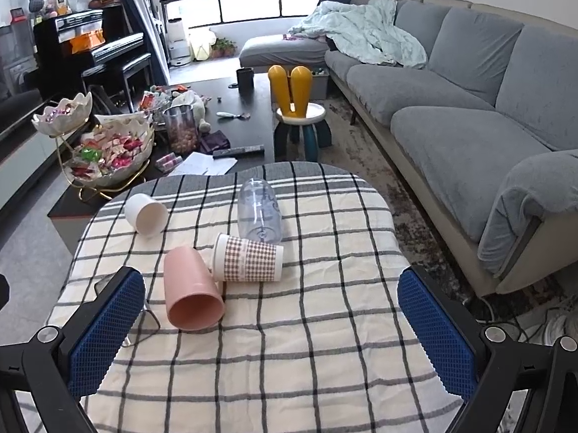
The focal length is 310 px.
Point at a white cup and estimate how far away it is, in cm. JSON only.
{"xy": [148, 217], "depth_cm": 50.1}
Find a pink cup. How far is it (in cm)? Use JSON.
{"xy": [195, 305], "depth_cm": 37.7}
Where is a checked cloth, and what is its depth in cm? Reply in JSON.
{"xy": [314, 381], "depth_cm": 29.4}
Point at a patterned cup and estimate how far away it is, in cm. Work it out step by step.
Pixel: (240, 260)
Endpoints: (212, 256), (282, 262)
Span in the image = sqrt((282 - 212)^2 + (262 - 256)^2) = 70 px
True span ≈ 9.3 cm
Depth = focal length * true span / span in the image = 310 * 9.3 / 70 = 41.2 cm
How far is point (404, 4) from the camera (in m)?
2.137
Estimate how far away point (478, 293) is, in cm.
66.1
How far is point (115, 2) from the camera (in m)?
2.686
